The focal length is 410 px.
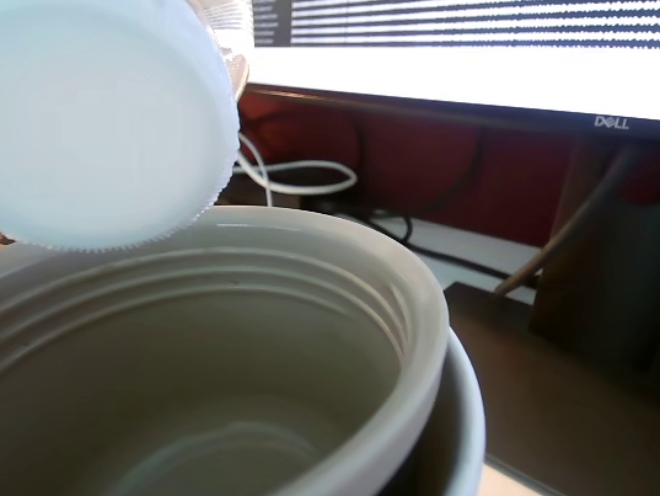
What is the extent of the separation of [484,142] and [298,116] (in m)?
0.28

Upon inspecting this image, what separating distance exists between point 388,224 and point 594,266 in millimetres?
284

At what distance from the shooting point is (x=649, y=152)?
17.3 centimetres

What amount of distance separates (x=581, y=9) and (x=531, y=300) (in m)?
0.23

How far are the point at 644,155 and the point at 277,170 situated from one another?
1.466ft

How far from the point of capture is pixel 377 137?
54.4 cm

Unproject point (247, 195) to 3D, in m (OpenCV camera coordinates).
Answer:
(-0.098, -0.063, 0.502)

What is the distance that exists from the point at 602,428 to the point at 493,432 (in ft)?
0.19

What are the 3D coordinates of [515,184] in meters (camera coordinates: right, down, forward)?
(0.209, -0.072, 0.451)

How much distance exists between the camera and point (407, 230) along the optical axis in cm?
48.1

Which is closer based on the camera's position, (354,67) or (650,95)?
(650,95)

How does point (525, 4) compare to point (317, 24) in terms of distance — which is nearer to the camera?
point (525, 4)

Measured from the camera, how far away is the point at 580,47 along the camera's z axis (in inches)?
6.66

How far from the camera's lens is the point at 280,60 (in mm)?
310

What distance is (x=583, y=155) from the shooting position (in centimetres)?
23.3

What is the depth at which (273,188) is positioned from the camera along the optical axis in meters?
0.46

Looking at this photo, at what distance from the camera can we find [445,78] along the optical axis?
0.22m

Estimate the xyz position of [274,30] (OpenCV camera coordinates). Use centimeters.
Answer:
(-4.0, -16.0, 30.8)

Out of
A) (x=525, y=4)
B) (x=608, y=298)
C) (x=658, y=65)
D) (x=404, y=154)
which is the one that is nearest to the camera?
(x=658, y=65)

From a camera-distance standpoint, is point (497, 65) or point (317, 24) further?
point (317, 24)

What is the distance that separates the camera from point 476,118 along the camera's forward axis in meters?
0.21

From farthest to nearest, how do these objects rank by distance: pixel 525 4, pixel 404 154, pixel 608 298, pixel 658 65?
pixel 404 154 > pixel 608 298 > pixel 525 4 > pixel 658 65

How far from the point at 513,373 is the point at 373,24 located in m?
0.23
